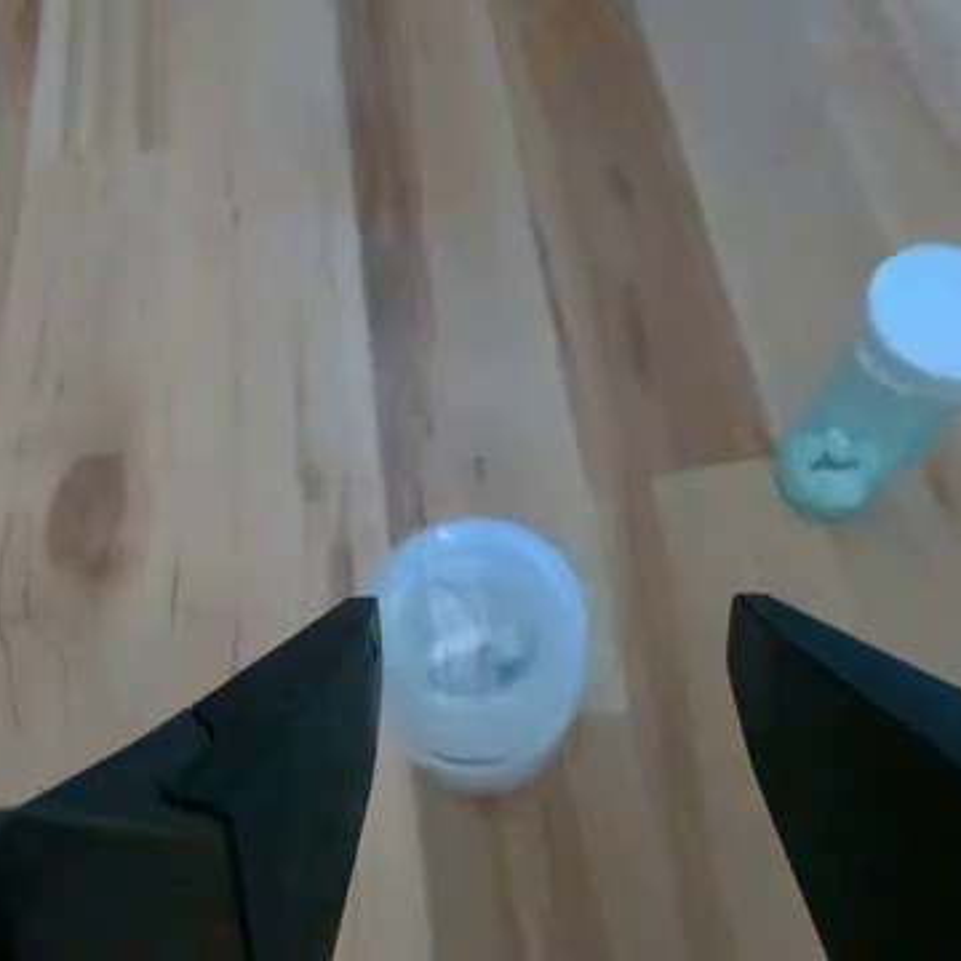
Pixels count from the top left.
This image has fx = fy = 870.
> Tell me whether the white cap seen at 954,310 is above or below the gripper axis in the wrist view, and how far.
up 3.3 centimeters
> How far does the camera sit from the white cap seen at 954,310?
approximately 13.5 centimeters
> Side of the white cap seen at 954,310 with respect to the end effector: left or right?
right
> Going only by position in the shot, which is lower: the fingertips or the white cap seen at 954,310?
the fingertips
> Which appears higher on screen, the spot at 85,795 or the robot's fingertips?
the robot's fingertips
